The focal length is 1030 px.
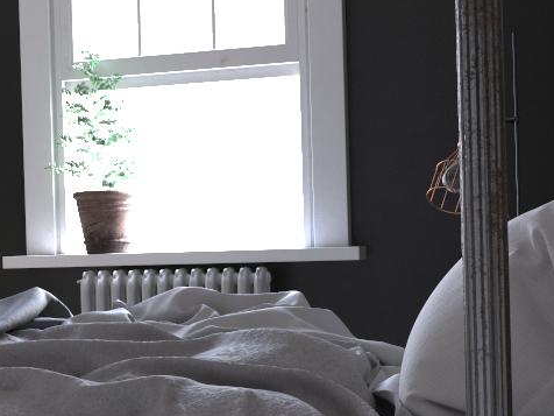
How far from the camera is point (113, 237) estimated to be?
5.56 meters

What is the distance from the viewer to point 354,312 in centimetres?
556

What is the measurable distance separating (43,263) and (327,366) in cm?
388

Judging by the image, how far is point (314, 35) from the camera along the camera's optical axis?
551 cm

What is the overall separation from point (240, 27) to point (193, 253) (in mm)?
1256

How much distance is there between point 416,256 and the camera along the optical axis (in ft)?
18.1

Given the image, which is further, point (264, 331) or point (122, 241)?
point (122, 241)

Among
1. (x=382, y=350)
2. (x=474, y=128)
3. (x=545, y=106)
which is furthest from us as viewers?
(x=545, y=106)

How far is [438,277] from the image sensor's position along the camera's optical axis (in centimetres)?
548

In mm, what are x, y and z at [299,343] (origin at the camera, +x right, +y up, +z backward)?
(45, -271, -2070)

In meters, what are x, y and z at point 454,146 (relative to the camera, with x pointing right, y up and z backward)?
(0.91, 0.32, -5.49)

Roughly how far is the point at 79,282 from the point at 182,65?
132cm

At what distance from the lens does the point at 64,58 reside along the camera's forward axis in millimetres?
5828

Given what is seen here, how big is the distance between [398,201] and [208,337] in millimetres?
3340

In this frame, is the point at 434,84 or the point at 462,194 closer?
the point at 462,194

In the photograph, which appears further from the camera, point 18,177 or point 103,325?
point 18,177

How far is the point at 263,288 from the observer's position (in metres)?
5.37

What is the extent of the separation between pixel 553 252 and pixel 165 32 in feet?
14.4

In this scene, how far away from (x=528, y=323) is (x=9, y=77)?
16.0 feet

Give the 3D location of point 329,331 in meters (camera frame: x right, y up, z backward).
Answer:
(0.13, -0.31, -2.63)

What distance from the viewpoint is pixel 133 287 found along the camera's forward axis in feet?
17.8

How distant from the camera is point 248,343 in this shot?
2.16 m

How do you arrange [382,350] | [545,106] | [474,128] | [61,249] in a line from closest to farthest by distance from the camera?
[474,128] → [382,350] → [545,106] → [61,249]
